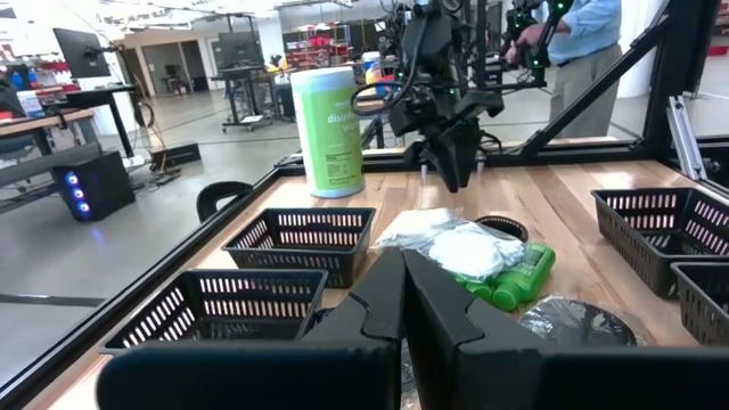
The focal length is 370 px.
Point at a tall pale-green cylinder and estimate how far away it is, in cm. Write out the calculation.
Pixel: (322, 87)
Opposite edges: (321, 70), (339, 196)
Size in the image = √((339 - 321)² + (196 - 70)²) = 127 px
Real size ≈ 21.5 cm
Depth = focal length × real size / size in the image = 370 × 21.5 / 127 = 62.6 cm
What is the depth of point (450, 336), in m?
0.061
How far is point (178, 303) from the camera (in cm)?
35.8
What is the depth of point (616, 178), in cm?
61.9
